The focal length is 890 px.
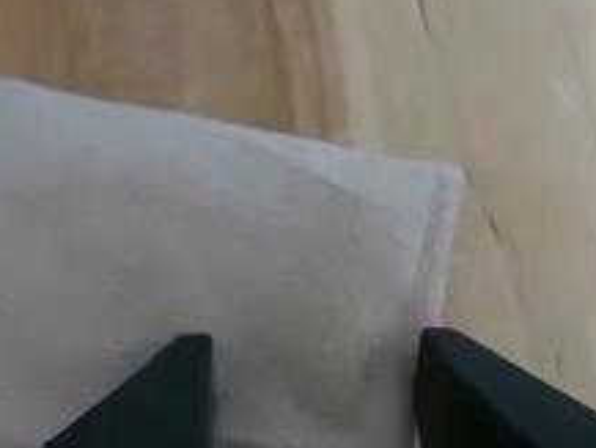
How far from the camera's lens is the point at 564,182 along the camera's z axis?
12.6cm

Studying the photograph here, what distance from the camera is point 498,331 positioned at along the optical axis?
11.9 cm

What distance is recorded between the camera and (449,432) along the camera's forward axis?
9.4 cm

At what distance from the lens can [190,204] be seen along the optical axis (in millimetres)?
119

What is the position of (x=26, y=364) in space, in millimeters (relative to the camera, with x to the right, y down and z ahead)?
(-36, 18, 114)

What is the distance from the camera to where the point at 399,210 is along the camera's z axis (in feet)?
0.398

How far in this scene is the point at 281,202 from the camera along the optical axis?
120mm

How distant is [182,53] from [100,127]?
16mm

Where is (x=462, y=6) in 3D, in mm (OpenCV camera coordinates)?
(24, -32, 132)

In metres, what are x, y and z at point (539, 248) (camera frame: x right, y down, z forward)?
(0.032, 0.003, 0.123)

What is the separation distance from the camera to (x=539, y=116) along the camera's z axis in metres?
0.128

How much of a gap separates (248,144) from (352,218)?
1.7cm

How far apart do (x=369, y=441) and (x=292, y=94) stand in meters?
0.048

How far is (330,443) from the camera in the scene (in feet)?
0.372

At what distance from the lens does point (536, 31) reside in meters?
0.132

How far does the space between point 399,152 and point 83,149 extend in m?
0.043

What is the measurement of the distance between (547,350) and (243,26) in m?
0.061
